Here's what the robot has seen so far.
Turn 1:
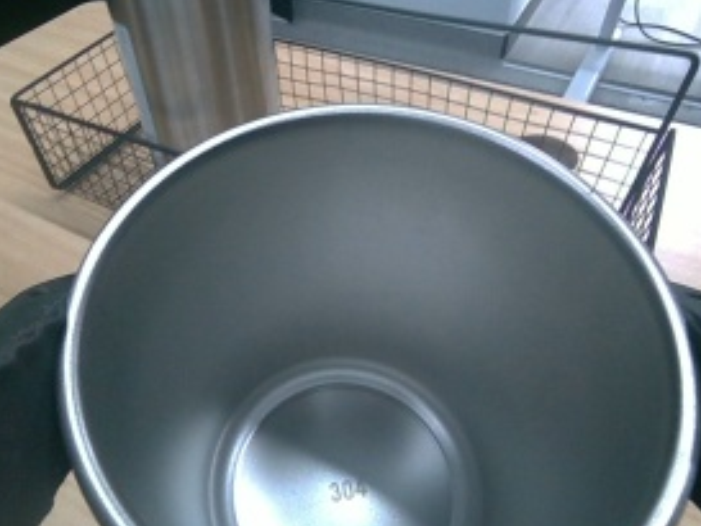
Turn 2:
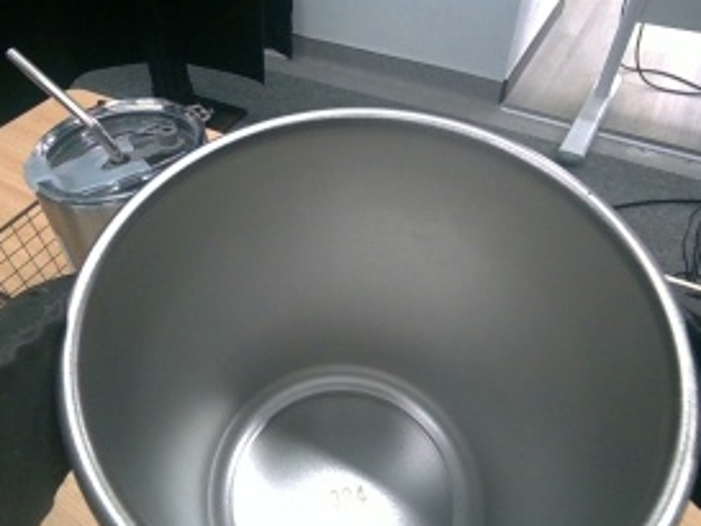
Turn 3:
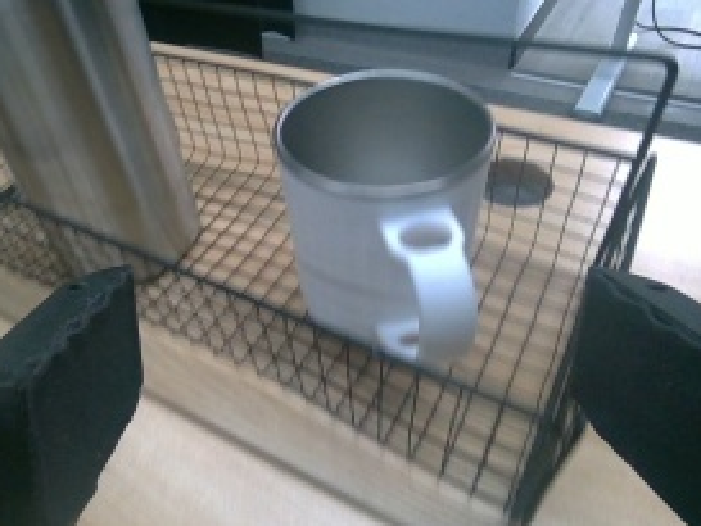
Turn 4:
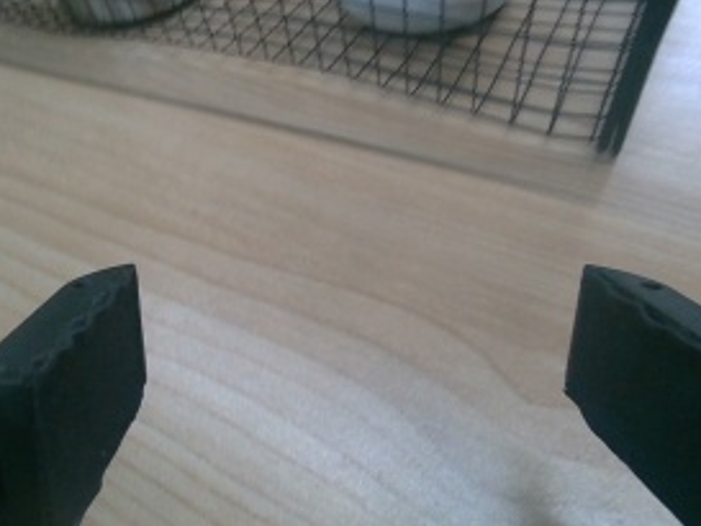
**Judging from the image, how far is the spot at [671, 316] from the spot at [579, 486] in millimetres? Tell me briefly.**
roughly 62 millimeters

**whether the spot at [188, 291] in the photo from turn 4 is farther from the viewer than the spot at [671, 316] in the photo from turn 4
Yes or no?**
yes

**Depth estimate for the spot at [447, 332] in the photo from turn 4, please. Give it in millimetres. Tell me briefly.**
151 millimeters, roughly.

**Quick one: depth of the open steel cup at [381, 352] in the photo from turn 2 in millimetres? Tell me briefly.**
Roughly 118 millimeters from the viewpoint.

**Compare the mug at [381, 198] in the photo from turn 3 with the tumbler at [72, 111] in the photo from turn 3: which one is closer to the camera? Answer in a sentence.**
I'd say the mug.

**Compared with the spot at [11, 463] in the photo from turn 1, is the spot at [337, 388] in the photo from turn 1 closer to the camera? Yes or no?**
no

